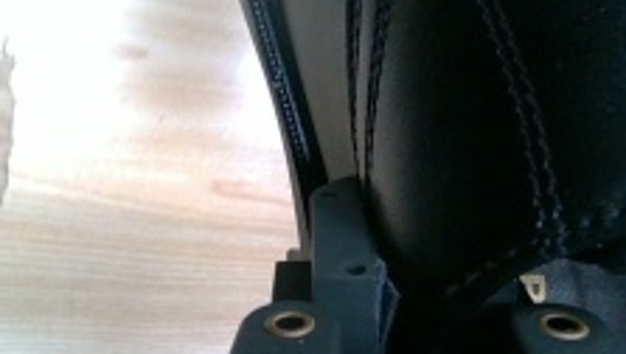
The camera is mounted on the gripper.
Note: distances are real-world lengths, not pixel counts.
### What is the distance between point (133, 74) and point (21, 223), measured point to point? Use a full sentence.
The estimated distance from point (21, 223) to point (133, 74) is 7.8 cm.

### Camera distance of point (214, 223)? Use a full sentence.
Point (214, 223) appears at a camera distance of 28.5 cm.

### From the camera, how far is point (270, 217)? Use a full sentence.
The z-distance from the camera to point (270, 217) is 29.5 cm.

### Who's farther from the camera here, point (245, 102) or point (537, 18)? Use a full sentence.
From the camera's viewpoint, the farther of point (245, 102) and point (537, 18) is point (245, 102).

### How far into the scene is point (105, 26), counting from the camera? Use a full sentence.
Looking through the camera, point (105, 26) is about 26.2 cm away.

